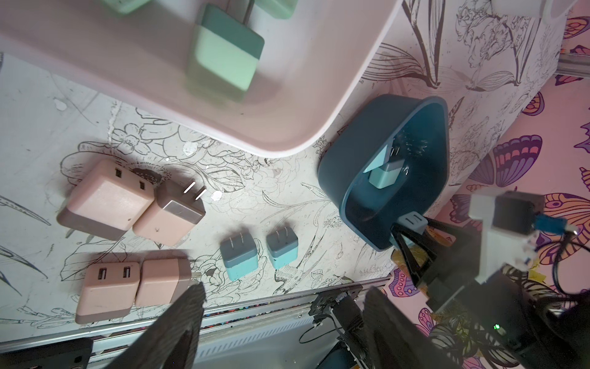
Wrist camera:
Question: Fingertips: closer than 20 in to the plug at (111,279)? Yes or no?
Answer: yes

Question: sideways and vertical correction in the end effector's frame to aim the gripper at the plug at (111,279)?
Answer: left by 6.1 in, then down by 2.7 in

